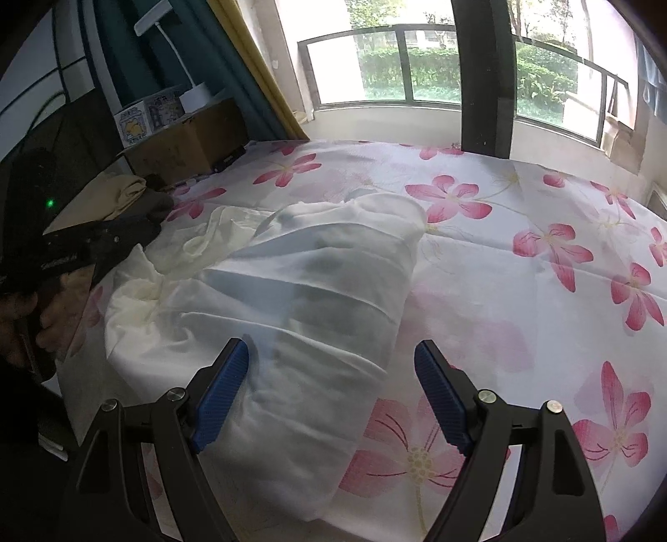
Seen from the camera, the white sheet near column 542, row 200 lies at a depth of 22 centimetres.
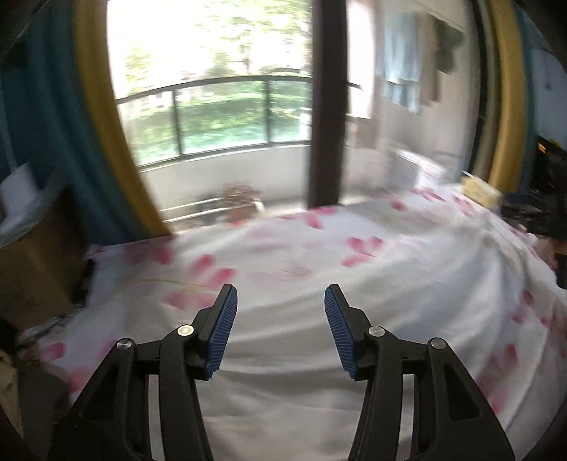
Seen from the camera, the flowered bed sheet near column 284, row 241 lies at a depth of 32 centimetres.
